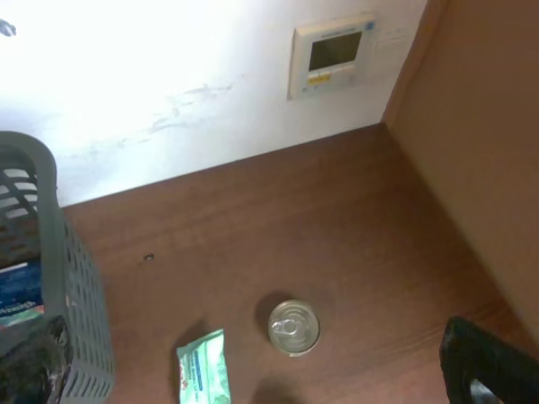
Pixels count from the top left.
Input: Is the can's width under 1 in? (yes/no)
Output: No.
